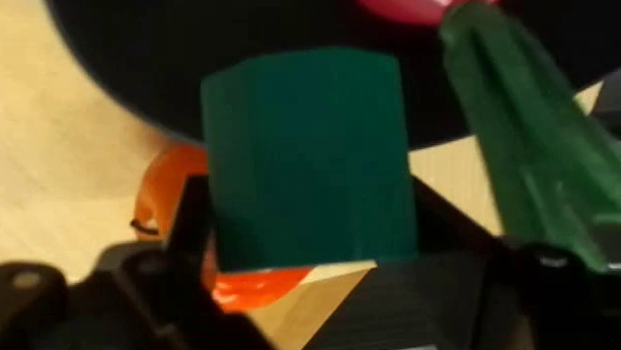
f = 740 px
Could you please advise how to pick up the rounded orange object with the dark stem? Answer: Please grip it gently around its rounded body rather than pulling on the thin stem.
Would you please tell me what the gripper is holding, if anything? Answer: The gripper appears to be holding a dark green block between its black fingers.
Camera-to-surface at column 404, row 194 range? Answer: 15.1 centimetres
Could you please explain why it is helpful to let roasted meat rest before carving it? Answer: Resting helps the meat keep more of its juices when it is cut.
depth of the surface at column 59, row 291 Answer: 10.9 centimetres
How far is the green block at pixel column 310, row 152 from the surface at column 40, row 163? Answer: 20.4 centimetres
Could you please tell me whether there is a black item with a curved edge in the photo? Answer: Yes, there is a black item with a curved edge near the top.
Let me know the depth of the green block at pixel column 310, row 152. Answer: 14.2 centimetres
